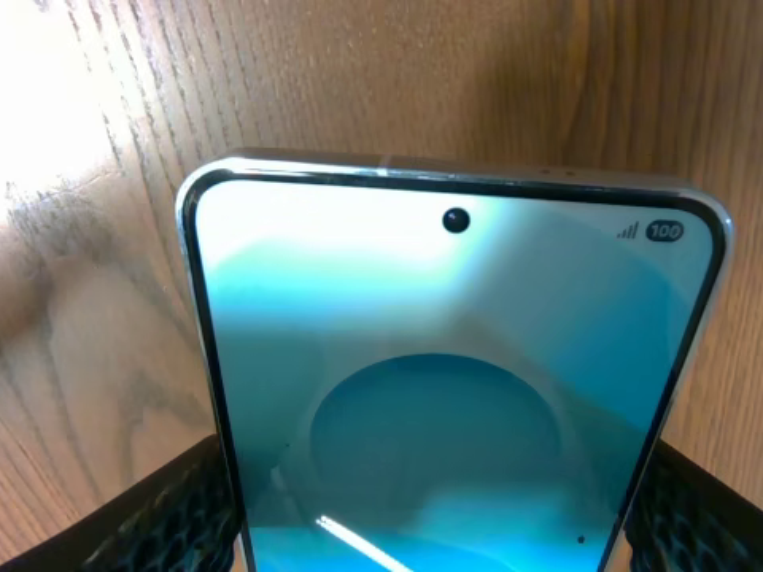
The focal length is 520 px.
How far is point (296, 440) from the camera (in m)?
0.083
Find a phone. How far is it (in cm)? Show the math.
Position in the image: (452, 307)
Endpoints: (207, 361), (685, 361)
Span in pixels = 685 - 207 = 478 px
Real span ≈ 7.0 cm
Distance from the camera = focal length * real span / span in pixels = 520 * 7.0 / 478 = 7.6 cm
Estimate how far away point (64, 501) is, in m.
0.264
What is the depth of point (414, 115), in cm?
21.1
